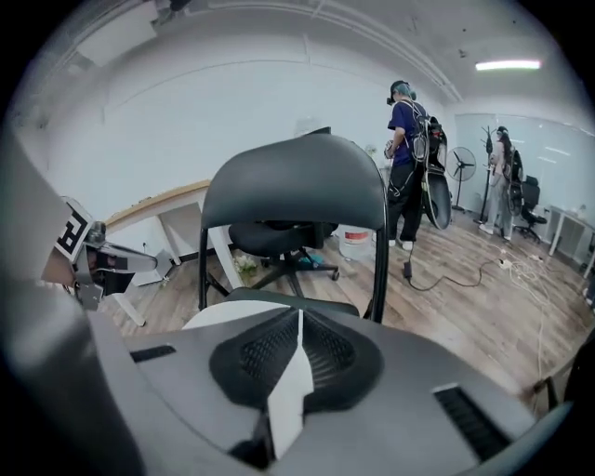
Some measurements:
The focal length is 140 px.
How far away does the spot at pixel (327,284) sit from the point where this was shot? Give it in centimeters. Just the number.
93
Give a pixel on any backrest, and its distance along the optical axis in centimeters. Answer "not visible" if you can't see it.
(298,185), 25 centimetres
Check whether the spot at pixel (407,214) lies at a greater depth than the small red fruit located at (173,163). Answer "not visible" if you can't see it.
not visible
